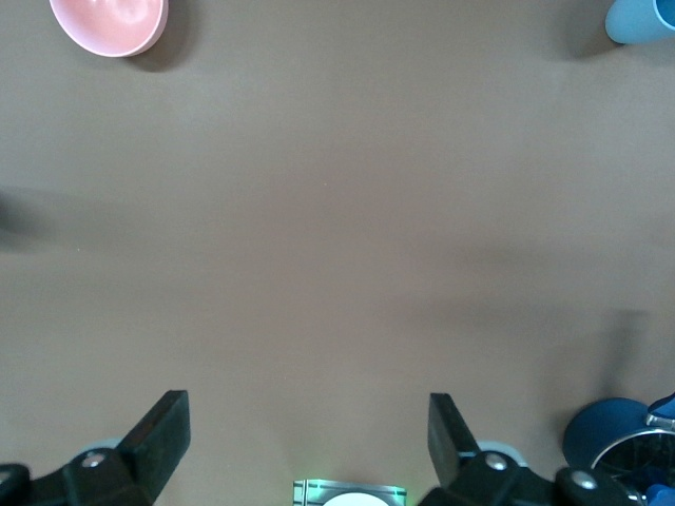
What's the z-distance of pixel (64, 338) from the camera?
1. 651 mm 2. 328 mm
1
What's the z-distance of the navy saucepan at (606, 433) from the camera?
1. 984 mm 2. 585 mm
2
What's the z-distance of pixel (561, 432) from the camera?
1. 328 mm 2. 658 mm 3. 1323 mm 4. 163 mm
2
What's the z-distance of pixel (156, 411) from the camera?
1. 130 mm 2. 90 mm
1
What's the z-distance of pixel (616, 69) from the camera?
1. 2170 mm 2. 830 mm 3. 1342 mm 4. 514 mm
4
What's the z-distance of pixel (319, 380) from the camera?
1. 651 mm 2. 303 mm
1
